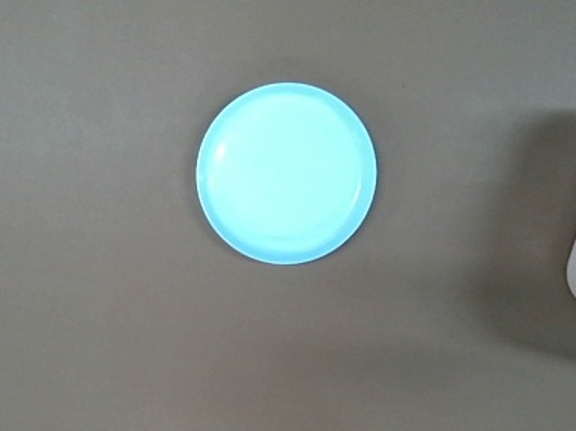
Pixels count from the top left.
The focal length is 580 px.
(1) Is the spot at pixel (x=567, y=377) more distant from the camera than 27 centimetres?
Solution: Yes
(2) Report the depth value at the light blue plate at (x=288, y=171). A rough figure will do. Answer in a sentence.
Solution: The camera sees the light blue plate at (x=288, y=171) at a depth of 62 centimetres.
(3) Depth to the spot at pixel (x=161, y=27), please. A rough figure will do. Answer in a sentence.
Solution: Seen from the camera, the spot at pixel (x=161, y=27) lies at a depth of 61 centimetres.
(4) Distance of the spot at pixel (x=277, y=207) from the lens? A rough figure will do. Answer in a sentence.
Solution: From where the picture was taken, the spot at pixel (x=277, y=207) is about 62 centimetres away.
